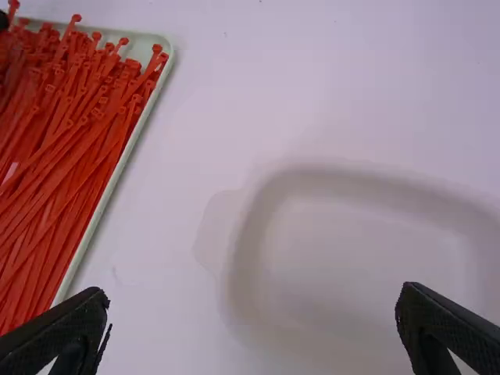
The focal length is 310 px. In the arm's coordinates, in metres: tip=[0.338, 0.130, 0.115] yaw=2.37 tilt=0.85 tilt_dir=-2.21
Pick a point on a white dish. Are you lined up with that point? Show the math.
White dish: at (356, 250)
Where the gripper would land if it went straight down: (283, 310)
Gap right in the picture: about 0.059 m
Gap up in the picture: about 0.042 m
Picture right, in the arm's axes = (cos(yaw), sin(yaw)) = (cos(2.37), sin(2.37)) = (-0.717, 0.697)
Picture up, in the arm's axes = (-sin(yaw), cos(yaw)) = (-0.697, -0.717)
Move = gap right * picture right + gap up * picture up = 0.059 * (-0.717, 0.697) + 0.042 * (-0.697, -0.717) = (-0.072, 0.011) m
Goal = tip + move = (0.338, 0.130) + (-0.072, 0.011) = (0.266, 0.141) m
Length of the move = sqrt((-0.072)^2 + 0.011^2) = 0.073 m
Lined up (within 0.02 m)? 0.073 >= 0.02, so no
